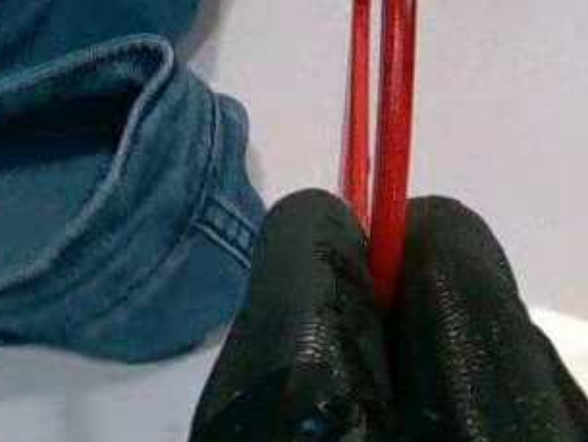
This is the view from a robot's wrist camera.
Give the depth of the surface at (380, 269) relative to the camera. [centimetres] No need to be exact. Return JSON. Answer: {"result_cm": 8}
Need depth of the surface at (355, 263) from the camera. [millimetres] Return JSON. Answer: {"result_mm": 76}
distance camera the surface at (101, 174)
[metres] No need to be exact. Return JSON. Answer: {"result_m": 0.25}
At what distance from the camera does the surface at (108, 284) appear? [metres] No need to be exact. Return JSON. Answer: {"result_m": 0.21}
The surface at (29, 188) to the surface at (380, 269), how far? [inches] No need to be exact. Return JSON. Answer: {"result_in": 8}
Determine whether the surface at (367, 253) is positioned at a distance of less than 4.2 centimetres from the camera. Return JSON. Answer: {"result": false}
